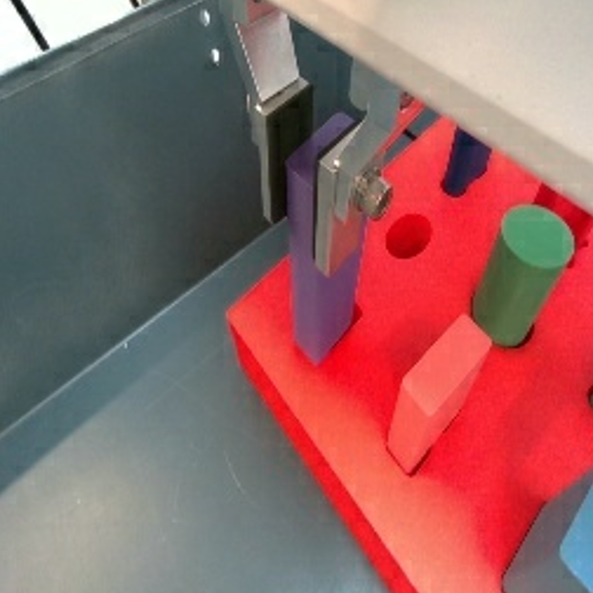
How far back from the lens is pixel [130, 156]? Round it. 25 centimetres
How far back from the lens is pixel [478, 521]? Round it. 17 centimetres
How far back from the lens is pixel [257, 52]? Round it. 12 centimetres
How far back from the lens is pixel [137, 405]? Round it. 26 centimetres
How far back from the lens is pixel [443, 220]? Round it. 26 centimetres
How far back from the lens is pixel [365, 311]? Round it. 23 centimetres
